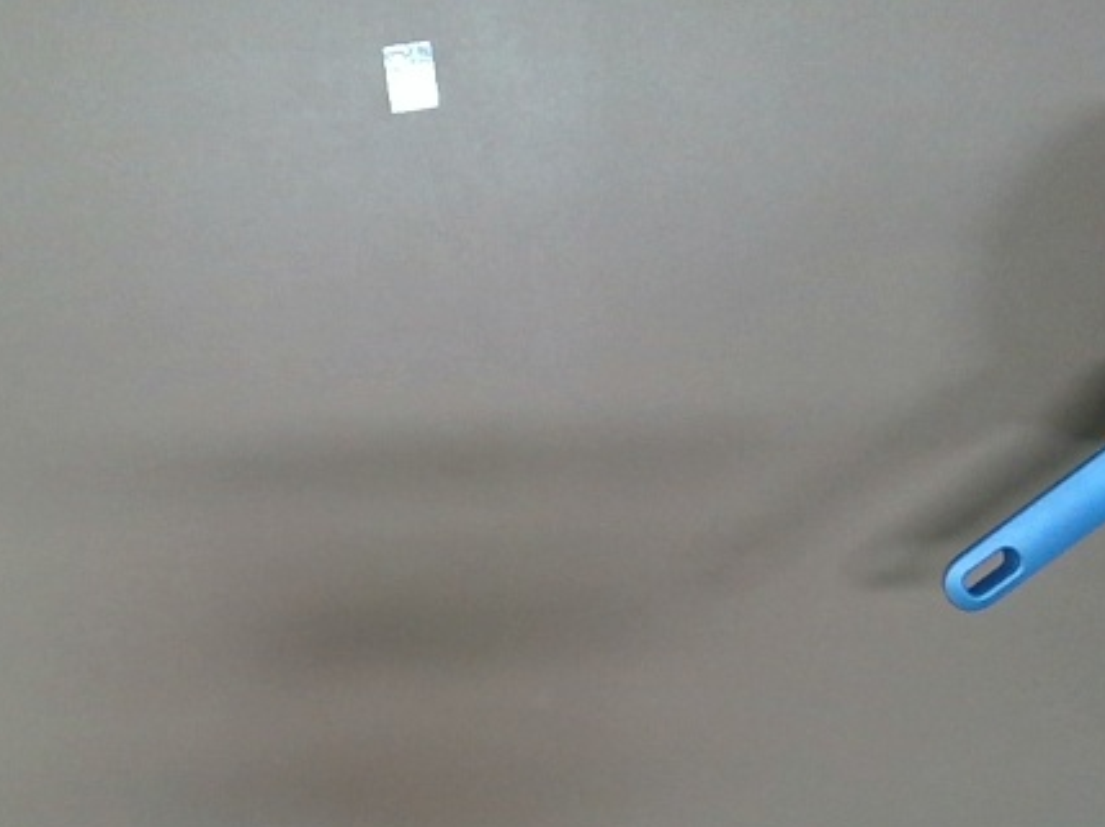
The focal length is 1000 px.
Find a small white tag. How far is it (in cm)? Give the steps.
Position in the image: (410, 63)
Endpoints: (407, 45), (415, 109)
Size in the image = √((415 - 407)² + (109 - 45)²) = 64 px
Real size ≈ 3.0 cm
Depth = focal length · real size / size in the image = 1000 · 3.0 / 64 = 46.9 cm
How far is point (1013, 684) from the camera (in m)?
0.586
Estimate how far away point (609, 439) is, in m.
0.547
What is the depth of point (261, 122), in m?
0.502
